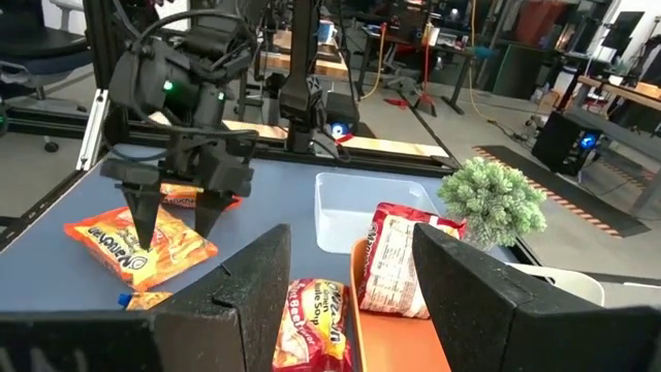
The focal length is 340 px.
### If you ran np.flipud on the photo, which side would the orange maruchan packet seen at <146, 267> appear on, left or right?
left

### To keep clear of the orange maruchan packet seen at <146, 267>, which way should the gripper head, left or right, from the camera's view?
right

